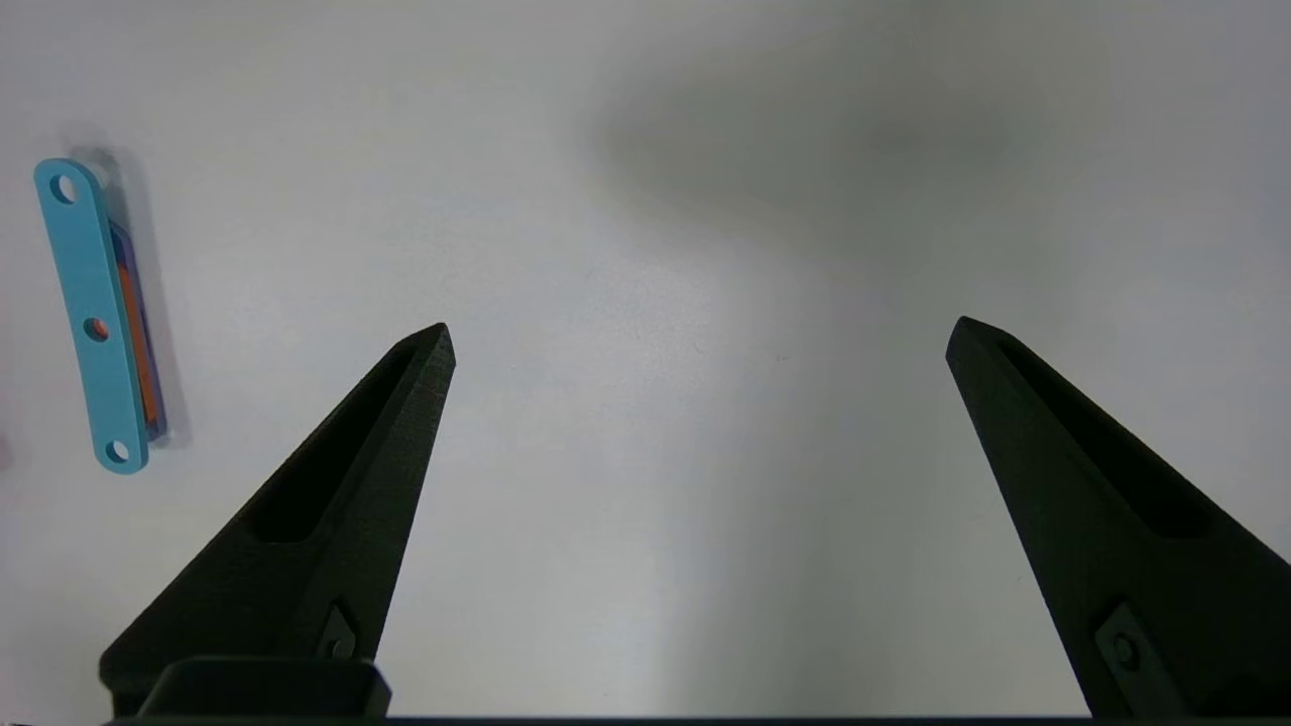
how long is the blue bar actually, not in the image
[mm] At its longest, the blue bar measures roughly 117 mm.
